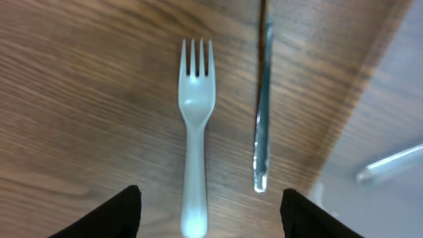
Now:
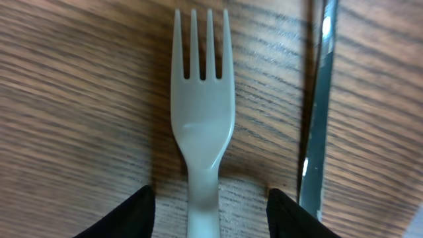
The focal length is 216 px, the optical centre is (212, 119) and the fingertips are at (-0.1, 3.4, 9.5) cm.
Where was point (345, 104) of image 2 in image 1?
[281, 94]
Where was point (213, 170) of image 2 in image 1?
[201, 130]
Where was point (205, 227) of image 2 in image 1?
[196, 163]
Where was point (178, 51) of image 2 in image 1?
[183, 60]
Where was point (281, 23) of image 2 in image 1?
[244, 45]
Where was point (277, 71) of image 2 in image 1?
[242, 72]
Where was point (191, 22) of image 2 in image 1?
[191, 45]
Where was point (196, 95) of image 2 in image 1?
[193, 84]
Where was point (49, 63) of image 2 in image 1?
[109, 63]
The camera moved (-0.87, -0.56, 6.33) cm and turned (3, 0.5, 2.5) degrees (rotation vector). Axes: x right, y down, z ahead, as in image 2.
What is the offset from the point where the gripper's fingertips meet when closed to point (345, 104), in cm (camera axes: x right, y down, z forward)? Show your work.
Same point in image 1: (281, 94)
Lens distortion: small
With the camera's turn undone = (281, 94) rotated by (-3, -0.5, -2.5) degrees = (278, 103)
Parallax in x = 278 - 345 = -67 px
Pixels from centre = 278 - 212 = 66 px
Depth = (focal length · move right - pixels from centre · move ahead) / parallax = (216 · (-0.87) - 66 · 6.33) / (-67) = (-187.92 - 417.78) / (-67) = -605.7 / (-67) = 9.0 cm
Right of the camera = (x - centre x) · depth / focal length = (345 - 212) · 9.0 / 216 = 5.5 cm
Down from the camera = (y - centre y) · depth / focal length = (104 - 119) · 9.0 / 216 = -0.6 cm
Offset = (right, down, depth) - fingertips = (5.5, -0.6, 9.0) - (-0.1, 3.4, 9.5) = (5.6, -4.0, -0.5) cm
Between the fingers? no
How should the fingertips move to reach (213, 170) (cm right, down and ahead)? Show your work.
Same point in image 1: (201, 130)
Lens distortion: small
With the camera's turn undone = (201, 130) rotated by (-3, -0.5, -2.5) degrees = (200, 142)
Parallax in y = 142 - 170 = -28 px
Pixels from centre = 142 - 119 = 23 px
Depth = (focal length · move down - pixels from centre · move ahead) / parallax = (216 · (-0.56) - 23 · 6.33) / (-28) = (-120.96 - 145.59) / (-28) = -266.55 / (-28) = 9.5 cm
Right of the camera = (x - centre x) · depth / focal length = (213 - 212) · 9.5 / 216 = 0.0 cm
Down from the camera = (y - centre y) · depth / focal length = (170 - 119) · 9.5 / 216 = 2.2 cm
Offset = (right, down, depth) - fingertips = (0.0, 2.2, 9.5) - (-0.1, 3.4, 9.5) = (0.1, -1.2, 0.0) cm
Between the fingers? maybe
